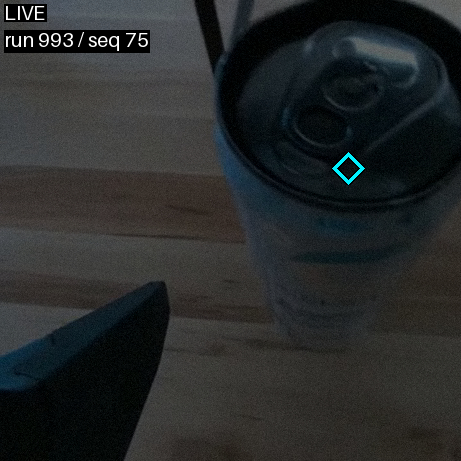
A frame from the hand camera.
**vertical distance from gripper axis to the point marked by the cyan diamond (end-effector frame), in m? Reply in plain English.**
It's 0.039 meters up.

